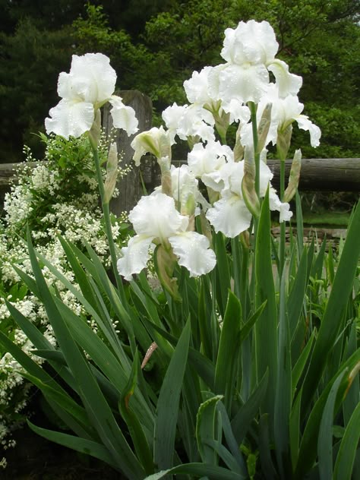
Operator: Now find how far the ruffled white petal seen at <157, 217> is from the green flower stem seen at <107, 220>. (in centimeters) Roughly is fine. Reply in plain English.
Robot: Straight-line distance, the green flower stem seen at <107, 220> to the ruffled white petal seen at <157, 217>: 8 centimetres.
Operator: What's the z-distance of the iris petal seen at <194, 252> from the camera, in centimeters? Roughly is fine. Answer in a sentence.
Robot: From where the picture was taken, the iris petal seen at <194, 252> is about 100 centimetres away.
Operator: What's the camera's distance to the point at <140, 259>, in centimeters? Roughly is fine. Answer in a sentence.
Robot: Relative to the camera, the point at <140, 259> sits at a depth of 103 centimetres.
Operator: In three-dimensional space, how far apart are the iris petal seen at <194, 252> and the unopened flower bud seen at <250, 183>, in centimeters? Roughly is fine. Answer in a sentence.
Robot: In the real scene, the iris petal seen at <194, 252> and the unopened flower bud seen at <250, 183> are separated by 12 centimetres, point to point.
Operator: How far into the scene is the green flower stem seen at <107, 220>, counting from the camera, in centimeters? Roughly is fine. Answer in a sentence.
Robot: The scene depth at the green flower stem seen at <107, 220> is 106 centimetres.
